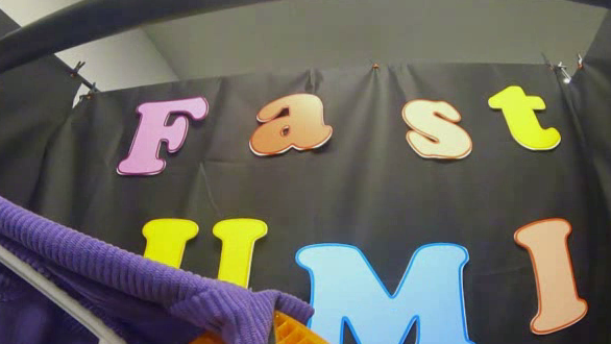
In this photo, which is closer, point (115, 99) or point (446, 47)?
point (115, 99)

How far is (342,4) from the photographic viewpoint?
192.0 cm

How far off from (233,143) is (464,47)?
2.09 metres

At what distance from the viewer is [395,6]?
6.218 ft

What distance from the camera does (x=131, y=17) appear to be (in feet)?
0.26

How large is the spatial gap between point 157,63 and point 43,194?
1.98m

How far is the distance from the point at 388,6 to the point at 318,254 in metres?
1.96

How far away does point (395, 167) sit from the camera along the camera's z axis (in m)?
0.75

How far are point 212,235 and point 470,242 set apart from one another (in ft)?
1.78

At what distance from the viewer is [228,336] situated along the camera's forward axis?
0.10 metres

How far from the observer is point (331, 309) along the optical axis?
544mm

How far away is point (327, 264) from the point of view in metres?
0.61

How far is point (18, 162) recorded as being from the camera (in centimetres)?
81.2

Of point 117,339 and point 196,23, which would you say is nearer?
point 117,339

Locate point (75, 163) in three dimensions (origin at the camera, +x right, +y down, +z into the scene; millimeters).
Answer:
(-751, -26, 919)

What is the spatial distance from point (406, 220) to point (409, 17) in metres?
1.89

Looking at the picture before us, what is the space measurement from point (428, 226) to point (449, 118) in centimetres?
37.3

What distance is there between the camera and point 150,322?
12.0 centimetres

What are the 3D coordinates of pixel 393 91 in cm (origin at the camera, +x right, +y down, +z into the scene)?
(26.5, -26.4, 94.1)

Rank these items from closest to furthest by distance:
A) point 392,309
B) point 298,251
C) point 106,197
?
point 392,309, point 298,251, point 106,197

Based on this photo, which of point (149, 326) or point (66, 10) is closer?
point (66, 10)

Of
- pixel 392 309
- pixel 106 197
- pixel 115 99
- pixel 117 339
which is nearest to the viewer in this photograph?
pixel 117 339

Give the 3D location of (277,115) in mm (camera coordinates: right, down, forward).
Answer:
(-76, -181, 932)
